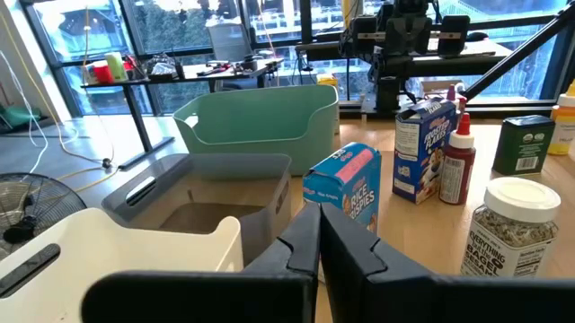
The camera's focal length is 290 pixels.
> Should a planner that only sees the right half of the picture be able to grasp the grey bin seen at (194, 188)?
No
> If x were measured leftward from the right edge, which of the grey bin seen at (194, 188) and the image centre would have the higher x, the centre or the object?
The object
